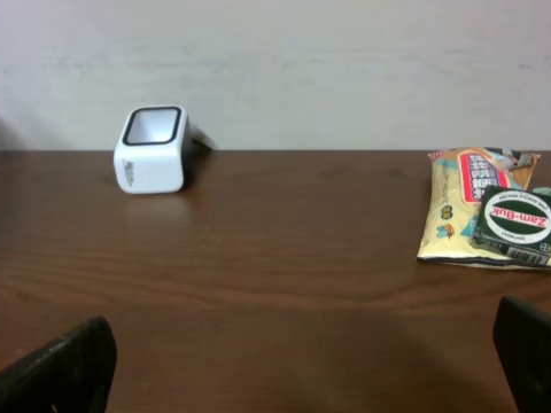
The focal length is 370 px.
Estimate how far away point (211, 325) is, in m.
0.309
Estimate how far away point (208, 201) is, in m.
0.480
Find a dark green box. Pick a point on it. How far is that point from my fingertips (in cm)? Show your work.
Where the fingertips would meet: pixel (293, 341), depth ≈ 9.5 cm
Dark green box: pixel (518, 212), depth ≈ 33.9 cm
Forward = object depth - fingertip depth = 33.9 - 9.5 = 24.4 cm
Right of the fingertips ≈ 20.6 cm
Down from the fingertips ≈ -2.7 cm
Total distance = sqrt(forward^2 + right^2 + down^2) = sqrt(24.4^2 + 20.6^2 + (-2.7)^2) = 32.0 cm
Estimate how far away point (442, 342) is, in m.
0.289
